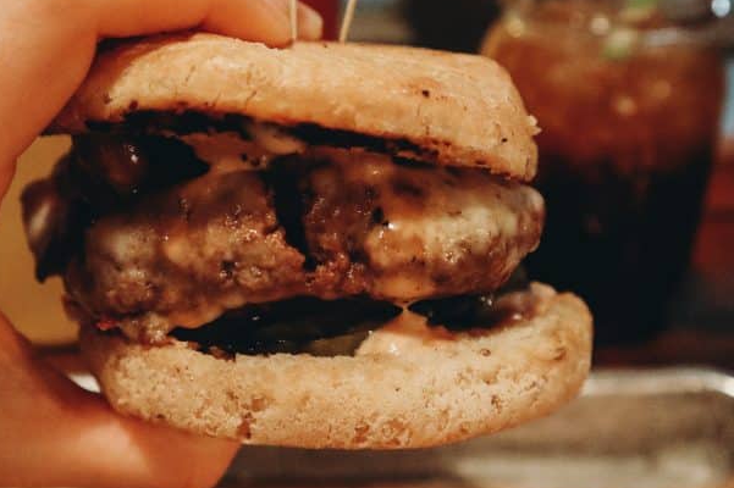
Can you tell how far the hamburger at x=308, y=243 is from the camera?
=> 0.276m
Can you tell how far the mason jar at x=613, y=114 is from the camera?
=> 0.396m
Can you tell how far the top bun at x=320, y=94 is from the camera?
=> 0.249m
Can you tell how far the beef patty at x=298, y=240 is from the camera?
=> 0.277m
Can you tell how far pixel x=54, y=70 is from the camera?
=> 0.251m
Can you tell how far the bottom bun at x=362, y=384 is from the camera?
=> 0.264m
